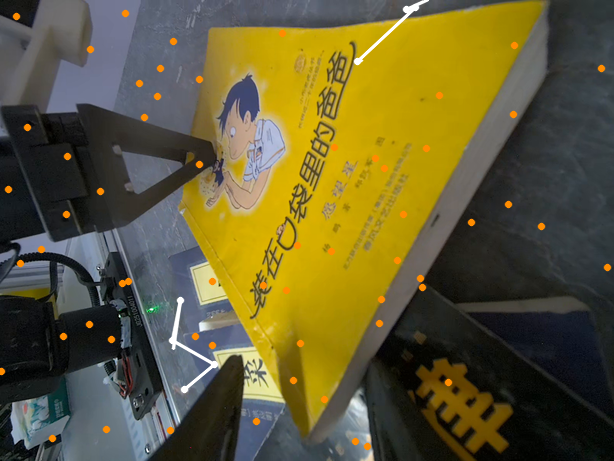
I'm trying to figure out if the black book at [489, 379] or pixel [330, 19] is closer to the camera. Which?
the black book at [489, 379]

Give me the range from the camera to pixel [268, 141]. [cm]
about 14.0 centimeters

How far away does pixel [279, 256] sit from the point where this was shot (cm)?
about 12.0 centimeters

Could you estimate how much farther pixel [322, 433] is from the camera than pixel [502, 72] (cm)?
about 3.4 centimeters

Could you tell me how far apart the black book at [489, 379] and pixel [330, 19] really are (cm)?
about 18.1 centimeters

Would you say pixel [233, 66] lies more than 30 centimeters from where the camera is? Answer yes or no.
no

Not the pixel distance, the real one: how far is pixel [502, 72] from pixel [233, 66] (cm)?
about 16.4 centimeters

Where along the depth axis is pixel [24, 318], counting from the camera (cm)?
about 24.4 centimeters

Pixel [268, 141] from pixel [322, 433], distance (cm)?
about 12.7 centimeters

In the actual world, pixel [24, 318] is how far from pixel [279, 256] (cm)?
about 29.4 centimeters

